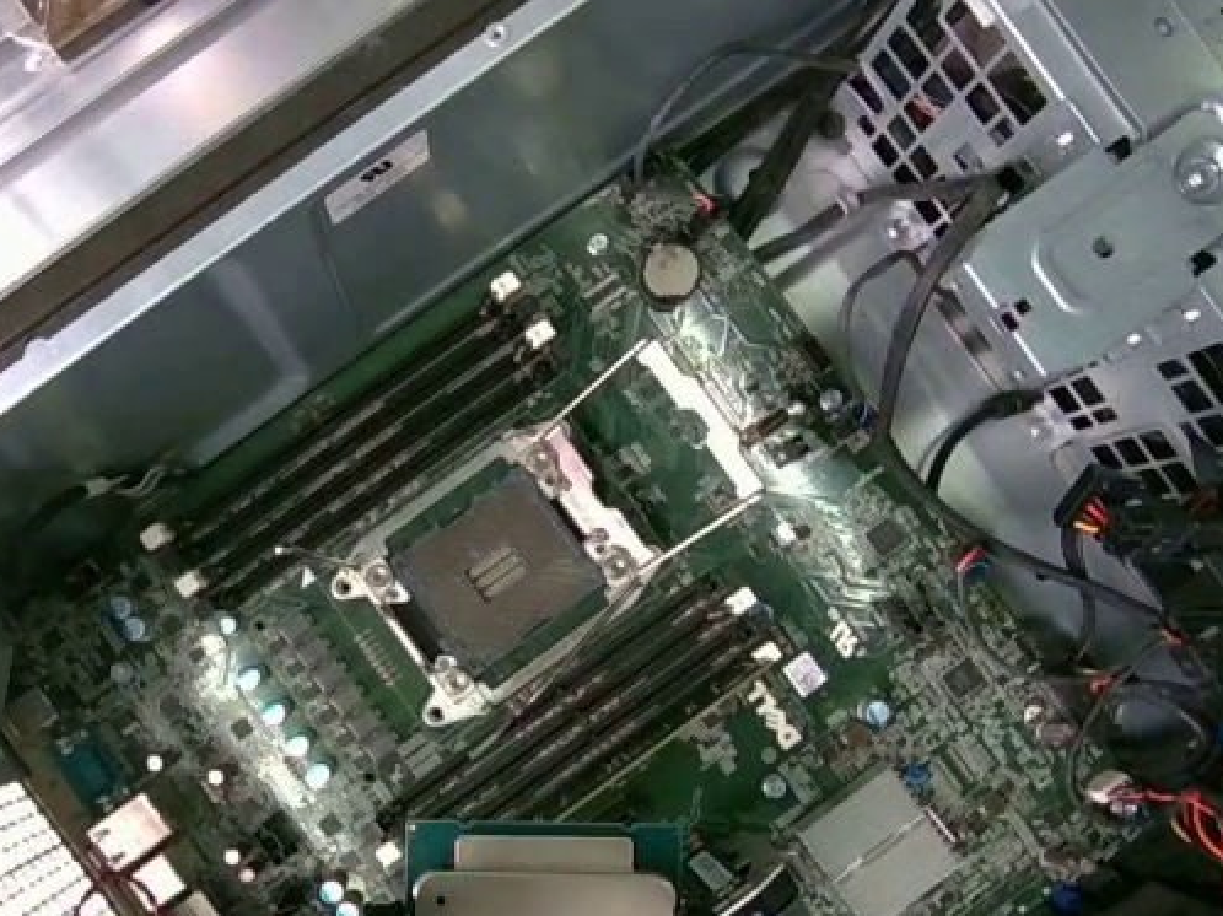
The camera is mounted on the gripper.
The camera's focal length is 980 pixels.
From this photo, how wide is the chip seen at x=497, y=573?

approximately 2.4 inches

